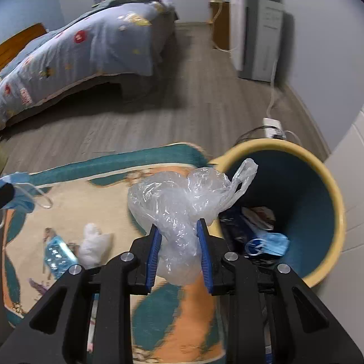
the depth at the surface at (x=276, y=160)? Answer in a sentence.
The surface at (x=276, y=160) has a depth from the camera of 29.9 cm.
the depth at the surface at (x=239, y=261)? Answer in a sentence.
The surface at (x=239, y=261) has a depth from the camera of 7.2 cm.
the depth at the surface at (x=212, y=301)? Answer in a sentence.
The surface at (x=212, y=301) has a depth from the camera of 19.2 cm.
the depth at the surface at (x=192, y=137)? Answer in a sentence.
The surface at (x=192, y=137) has a depth from the camera of 65.8 cm.
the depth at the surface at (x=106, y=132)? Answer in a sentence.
The surface at (x=106, y=132) has a depth from the camera of 72.7 cm.
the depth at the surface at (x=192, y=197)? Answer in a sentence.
The surface at (x=192, y=197) has a depth from the camera of 11.6 cm.
